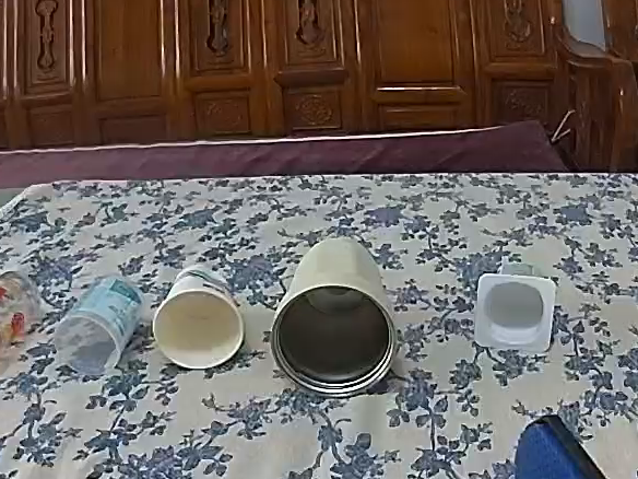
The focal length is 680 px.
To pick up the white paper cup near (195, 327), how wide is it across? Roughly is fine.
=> Roughly 3 in
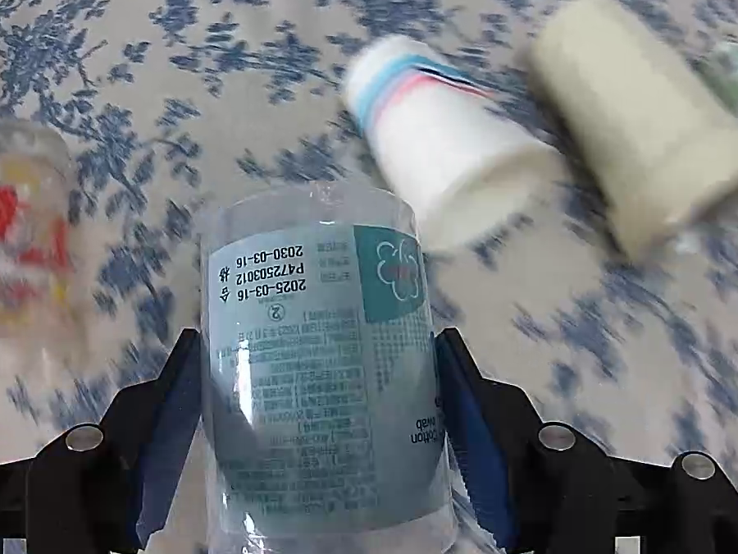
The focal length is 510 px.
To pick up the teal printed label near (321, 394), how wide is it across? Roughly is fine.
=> Roughly 2 in
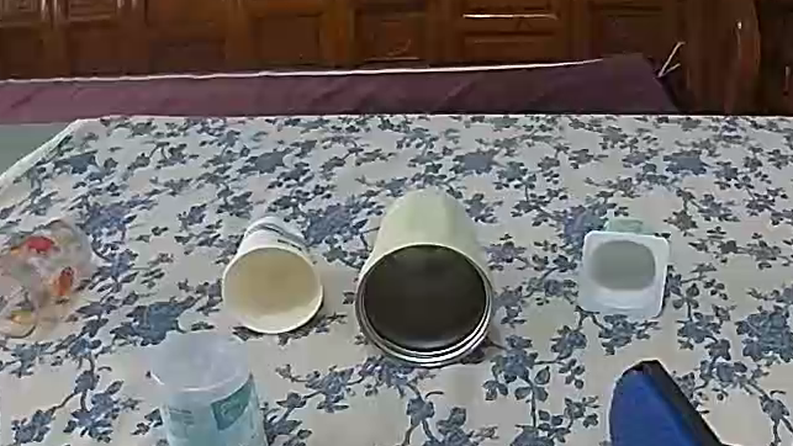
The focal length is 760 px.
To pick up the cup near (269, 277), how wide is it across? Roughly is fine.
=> Roughly 3 in
